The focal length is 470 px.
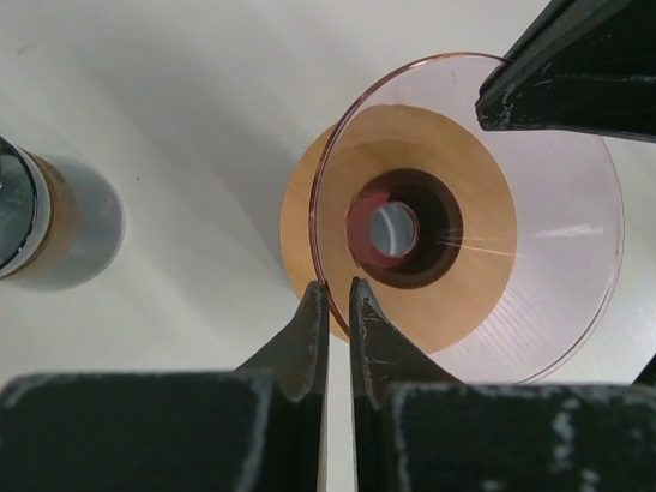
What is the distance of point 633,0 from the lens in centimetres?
11.2

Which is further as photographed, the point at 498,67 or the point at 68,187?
the point at 68,187

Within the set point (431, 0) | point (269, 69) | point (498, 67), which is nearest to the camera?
point (498, 67)

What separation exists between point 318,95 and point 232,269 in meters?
0.15

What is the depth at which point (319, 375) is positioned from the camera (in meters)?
0.08

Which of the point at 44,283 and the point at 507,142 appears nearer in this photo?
the point at 507,142

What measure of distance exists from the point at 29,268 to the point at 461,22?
360 millimetres

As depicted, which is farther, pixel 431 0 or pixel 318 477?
pixel 431 0

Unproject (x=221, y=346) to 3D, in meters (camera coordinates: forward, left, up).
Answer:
(0.342, 0.076, -0.072)

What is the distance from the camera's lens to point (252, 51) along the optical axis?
13.84 inches

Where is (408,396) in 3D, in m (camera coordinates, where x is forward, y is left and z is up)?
(0.034, -0.006, -0.011)

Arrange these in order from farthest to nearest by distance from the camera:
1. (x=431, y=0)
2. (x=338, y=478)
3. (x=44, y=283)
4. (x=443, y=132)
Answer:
(x=431, y=0)
(x=44, y=283)
(x=443, y=132)
(x=338, y=478)

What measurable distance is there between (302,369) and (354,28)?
0.35m

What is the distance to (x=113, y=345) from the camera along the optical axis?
32.9cm

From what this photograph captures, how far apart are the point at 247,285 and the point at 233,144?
4.09 inches

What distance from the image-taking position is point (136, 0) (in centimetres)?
33.7

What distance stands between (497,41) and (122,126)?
1.016 ft

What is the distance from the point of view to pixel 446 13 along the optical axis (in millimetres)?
382

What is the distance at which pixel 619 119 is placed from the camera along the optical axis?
0.470 feet

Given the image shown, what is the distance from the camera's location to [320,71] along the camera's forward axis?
36.1cm

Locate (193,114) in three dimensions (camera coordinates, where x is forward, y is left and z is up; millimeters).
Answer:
(342, 98, 96)

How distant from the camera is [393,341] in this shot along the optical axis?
0.10m
